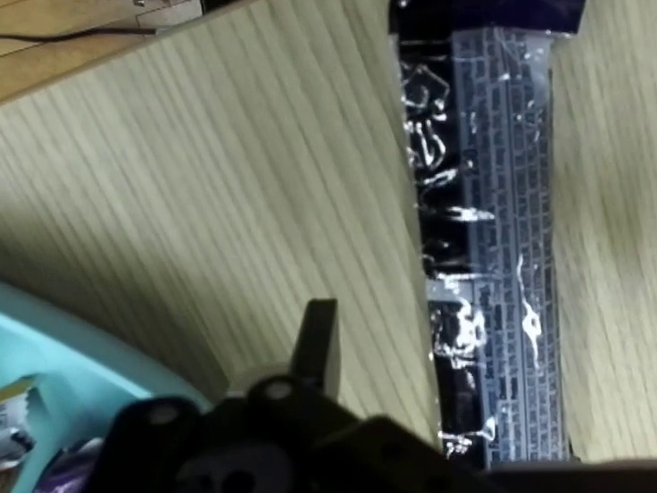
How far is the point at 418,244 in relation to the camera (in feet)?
0.629

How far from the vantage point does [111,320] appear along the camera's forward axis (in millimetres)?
216

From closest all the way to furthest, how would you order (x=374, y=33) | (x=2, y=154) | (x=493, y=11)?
1. (x=493, y=11)
2. (x=374, y=33)
3. (x=2, y=154)

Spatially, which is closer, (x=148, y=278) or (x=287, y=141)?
(x=287, y=141)

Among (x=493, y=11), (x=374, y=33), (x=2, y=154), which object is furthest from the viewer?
(x=2, y=154)

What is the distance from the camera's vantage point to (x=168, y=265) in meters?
0.206

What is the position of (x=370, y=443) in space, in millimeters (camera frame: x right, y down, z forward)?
(6, 28, 92)

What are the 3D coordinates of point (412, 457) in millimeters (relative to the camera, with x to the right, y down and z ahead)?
(11, 29, 87)

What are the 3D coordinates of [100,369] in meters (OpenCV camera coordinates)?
(-0.062, 0.034, 0.185)

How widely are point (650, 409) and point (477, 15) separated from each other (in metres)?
0.135

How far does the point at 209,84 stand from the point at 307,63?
0.092ft

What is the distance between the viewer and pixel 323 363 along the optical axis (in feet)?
0.411

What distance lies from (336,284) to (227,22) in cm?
8.0

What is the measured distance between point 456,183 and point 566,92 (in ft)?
0.134

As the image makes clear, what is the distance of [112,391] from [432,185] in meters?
0.127

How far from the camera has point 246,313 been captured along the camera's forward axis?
0.682 ft

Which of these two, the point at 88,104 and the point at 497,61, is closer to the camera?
the point at 497,61

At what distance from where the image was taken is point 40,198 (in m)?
0.204

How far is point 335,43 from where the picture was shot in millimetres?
175

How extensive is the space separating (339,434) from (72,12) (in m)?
0.950

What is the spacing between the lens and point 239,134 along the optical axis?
7.40 inches

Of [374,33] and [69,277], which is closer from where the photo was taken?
[374,33]

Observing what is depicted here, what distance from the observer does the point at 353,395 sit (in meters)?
0.213
